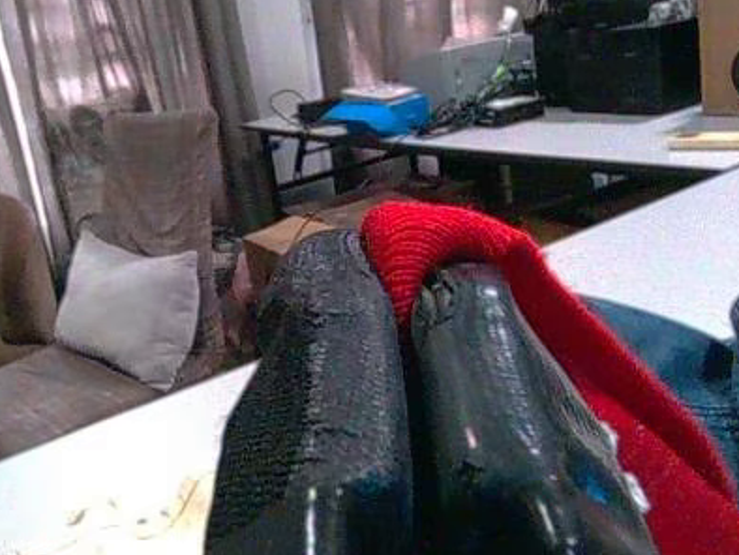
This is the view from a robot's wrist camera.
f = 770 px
Could you estimate how far the red cloth at pixel <467, 252> is from the camera? Estimated at 85 mm.
I'd like the distance from the camera to point <672, 370>. Estimated at 447 mm.
What's the 3D distance the red cloth at pixel <467, 252> to point <379, 297>? Best guess: 13 mm.
What's the distance to point <145, 389> from the camera position? Approximately 1235 mm.
Depth of point <379, 297> from the viewer? About 77 mm.
